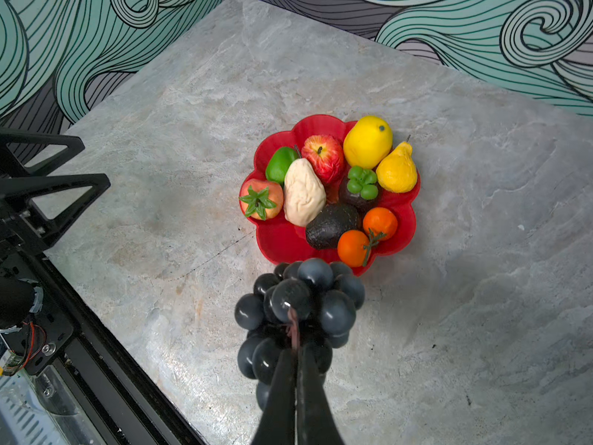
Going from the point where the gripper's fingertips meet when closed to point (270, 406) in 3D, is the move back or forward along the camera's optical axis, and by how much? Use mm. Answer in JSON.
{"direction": "back", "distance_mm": 28}

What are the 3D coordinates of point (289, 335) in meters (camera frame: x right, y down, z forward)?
(-0.003, 0.045, 0.106)

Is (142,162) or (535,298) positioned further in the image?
(142,162)

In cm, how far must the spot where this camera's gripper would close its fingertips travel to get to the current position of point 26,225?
26.1

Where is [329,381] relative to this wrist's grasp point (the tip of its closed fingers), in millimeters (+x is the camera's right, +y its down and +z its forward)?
(42, 134, 216)

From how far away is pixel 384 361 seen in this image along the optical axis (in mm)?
315

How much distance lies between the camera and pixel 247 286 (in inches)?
14.31

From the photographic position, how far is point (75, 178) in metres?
0.228

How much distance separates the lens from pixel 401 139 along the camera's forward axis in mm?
443

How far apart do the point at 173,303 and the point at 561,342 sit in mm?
505

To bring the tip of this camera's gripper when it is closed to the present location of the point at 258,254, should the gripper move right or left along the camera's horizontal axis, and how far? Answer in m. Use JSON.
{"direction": "left", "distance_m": 0.056}

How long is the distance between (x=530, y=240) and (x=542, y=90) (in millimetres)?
298

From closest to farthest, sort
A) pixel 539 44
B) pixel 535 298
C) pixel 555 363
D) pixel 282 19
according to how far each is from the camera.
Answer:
pixel 555 363
pixel 535 298
pixel 539 44
pixel 282 19

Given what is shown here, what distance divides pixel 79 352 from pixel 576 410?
0.616m

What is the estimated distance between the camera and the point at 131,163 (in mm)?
471

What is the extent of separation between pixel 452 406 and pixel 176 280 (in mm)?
387

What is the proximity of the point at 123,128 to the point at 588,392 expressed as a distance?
31.75 inches

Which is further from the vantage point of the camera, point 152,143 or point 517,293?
point 152,143

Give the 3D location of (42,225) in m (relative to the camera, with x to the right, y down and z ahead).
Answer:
(-0.229, 0.002, 0.224)

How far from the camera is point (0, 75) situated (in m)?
0.449

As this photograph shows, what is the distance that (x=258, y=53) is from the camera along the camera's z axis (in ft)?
1.854

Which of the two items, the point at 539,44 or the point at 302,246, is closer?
the point at 302,246

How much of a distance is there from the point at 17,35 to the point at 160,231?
1.415 ft

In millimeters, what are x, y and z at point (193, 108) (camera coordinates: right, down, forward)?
(-213, -221, 514)

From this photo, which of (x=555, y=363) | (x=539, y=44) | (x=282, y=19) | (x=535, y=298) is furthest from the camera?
(x=282, y=19)

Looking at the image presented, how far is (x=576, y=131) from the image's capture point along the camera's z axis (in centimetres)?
42.0

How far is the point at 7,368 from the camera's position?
0.323 m
